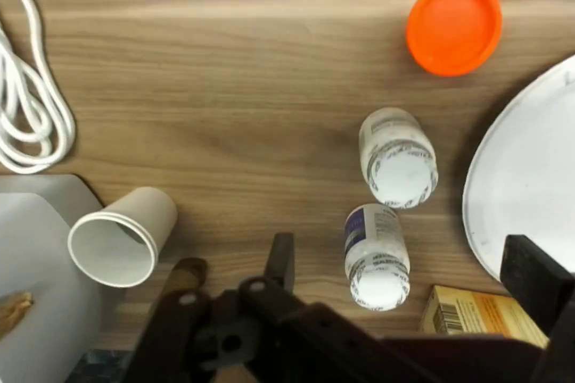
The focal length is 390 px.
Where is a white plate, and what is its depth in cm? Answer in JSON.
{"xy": [564, 188], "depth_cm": 30.7}
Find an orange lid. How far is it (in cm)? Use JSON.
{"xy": [453, 25], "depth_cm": 21.5}
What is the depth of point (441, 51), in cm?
22.0
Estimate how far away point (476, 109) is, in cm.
28.6
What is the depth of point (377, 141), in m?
0.233
